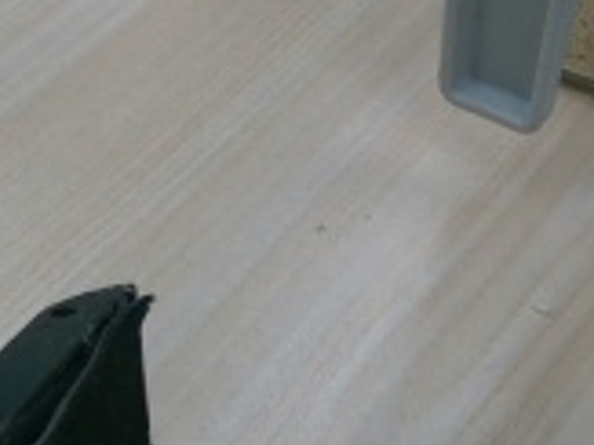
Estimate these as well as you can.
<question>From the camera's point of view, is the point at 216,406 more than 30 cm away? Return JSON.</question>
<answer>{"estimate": false}</answer>
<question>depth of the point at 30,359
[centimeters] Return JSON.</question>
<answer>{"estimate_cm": 8.1}</answer>
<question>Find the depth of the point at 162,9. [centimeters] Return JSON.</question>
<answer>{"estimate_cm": 22.2}</answer>
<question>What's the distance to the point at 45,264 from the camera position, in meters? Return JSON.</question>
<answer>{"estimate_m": 0.174}</answer>
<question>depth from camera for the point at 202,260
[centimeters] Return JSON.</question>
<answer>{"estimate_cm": 16.9}</answer>
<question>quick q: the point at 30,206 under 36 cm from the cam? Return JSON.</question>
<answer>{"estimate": true}</answer>
